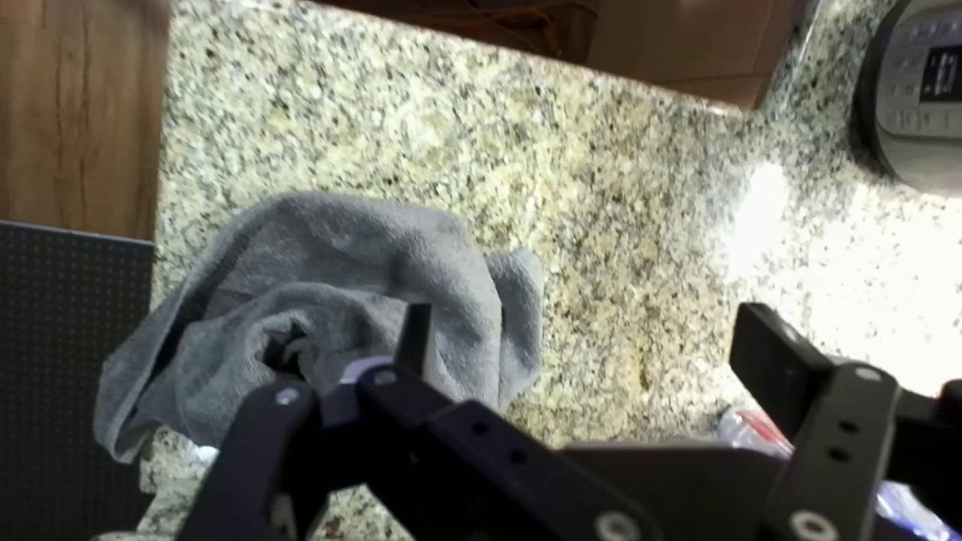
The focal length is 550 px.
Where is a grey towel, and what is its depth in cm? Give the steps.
Position in the image: (376, 241)
Edges: (126, 340), (537, 281)
Span in the image = sqrt((537 - 126)^2 + (340 - 281)^2) = 415 px
Real span: about 37.7 cm
Distance = focal length * real span / span in the image = 550 * 37.7 / 415 = 50.0 cm
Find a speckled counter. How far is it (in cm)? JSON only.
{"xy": [602, 196], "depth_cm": 55.3}
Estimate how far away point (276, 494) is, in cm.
8.4
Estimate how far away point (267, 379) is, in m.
0.437
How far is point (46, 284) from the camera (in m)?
1.272
